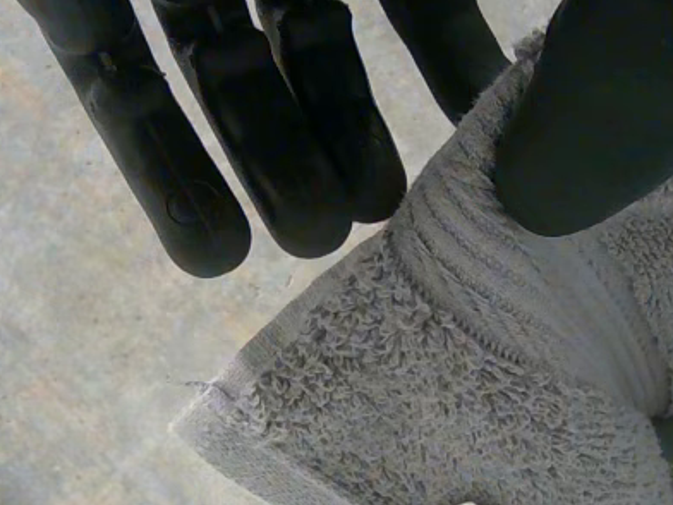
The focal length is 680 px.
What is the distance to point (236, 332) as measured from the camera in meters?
0.619

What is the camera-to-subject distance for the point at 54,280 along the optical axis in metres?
0.601

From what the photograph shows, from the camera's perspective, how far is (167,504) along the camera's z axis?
2.017ft

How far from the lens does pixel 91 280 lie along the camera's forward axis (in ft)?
1.984

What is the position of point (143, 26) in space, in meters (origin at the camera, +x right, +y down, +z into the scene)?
(-0.168, -0.197, 0.605)

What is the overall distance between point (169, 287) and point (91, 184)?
0.111 meters

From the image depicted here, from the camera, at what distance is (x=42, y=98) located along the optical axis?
0.597 meters

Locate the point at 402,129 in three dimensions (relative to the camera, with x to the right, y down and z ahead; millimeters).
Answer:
(63, -115, 633)

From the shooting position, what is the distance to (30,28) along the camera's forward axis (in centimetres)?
59.5

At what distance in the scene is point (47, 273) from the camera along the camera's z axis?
60.0cm

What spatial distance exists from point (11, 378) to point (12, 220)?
0.136 m

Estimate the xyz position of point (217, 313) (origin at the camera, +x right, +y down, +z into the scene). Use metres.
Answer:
(-0.107, 0.055, 0.617)

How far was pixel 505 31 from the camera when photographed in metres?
0.643

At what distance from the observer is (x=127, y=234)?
1.992 feet

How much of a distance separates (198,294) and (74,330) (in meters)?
0.109

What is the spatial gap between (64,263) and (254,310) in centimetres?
16.8

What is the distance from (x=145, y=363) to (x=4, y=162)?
0.209 meters
